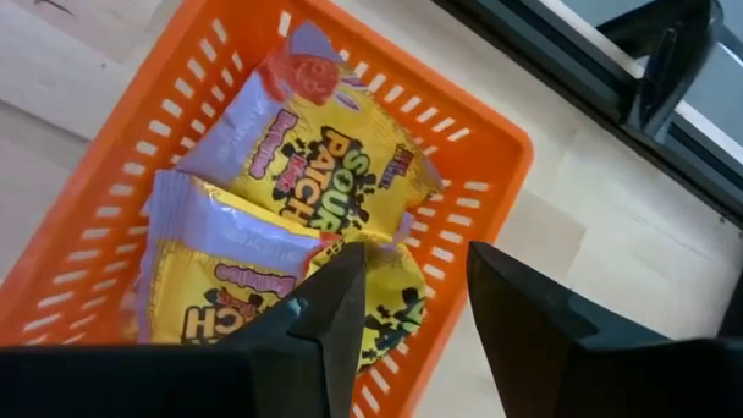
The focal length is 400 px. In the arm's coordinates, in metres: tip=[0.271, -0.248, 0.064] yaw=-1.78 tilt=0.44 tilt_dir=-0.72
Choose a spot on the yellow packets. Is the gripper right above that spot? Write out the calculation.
Yellow packets: at (348, 179)
Where the gripper would land: (407, 253)
Error right in the picture ≈ -0.017 m
Error up in the picture ≈ 0.025 m
Picture right, in the arm's axes = (cos(yaw), sin(yaw)) = (cos(-1.78), sin(-1.78)) = (-0.208, -0.978)
Picture up, in the arm's axes = (-sin(yaw), cos(yaw)) = (0.978, -0.208)
Move = error right × picture right + error up × picture up = -0.017 × (-0.208, -0.978) + 0.025 × (0.978, -0.208) = (0.028, 0.011) m
Target = tip + move = (0.271, -0.248) + (0.028, 0.011) = (0.299, -0.237) m
Length of the move = √(0.028² + 0.011²) = 0.030 m
Lined up (within 0.02 m)? 0.030 ≥ 0.02, so no
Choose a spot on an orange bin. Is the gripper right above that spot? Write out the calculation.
Orange bin: at (494, 130)
Where the gripper would land: (407, 253)
Error right in the picture ≈ 0.029 m
Error up in the picture ≈ 0.041 m
Picture right, in the arm's axes = (cos(yaw), sin(yaw)) = (cos(-1.78), sin(-1.78)) = (-0.208, -0.978)
Picture up, in the arm's axes = (-sin(yaw), cos(yaw)) = (0.978, -0.208)
Move = error right × picture right + error up × picture up = 0.029 × (-0.208, -0.978) + 0.041 × (0.978, -0.208) = (0.034, -0.037) m
Target = tip + move = (0.271, -0.248) + (0.034, -0.037) = (0.305, -0.285) m
Length of the move = √(0.034² + (-0.037)²) = 0.050 m
Lined up (within 0.02 m)? 0.050 ≥ 0.02, so no
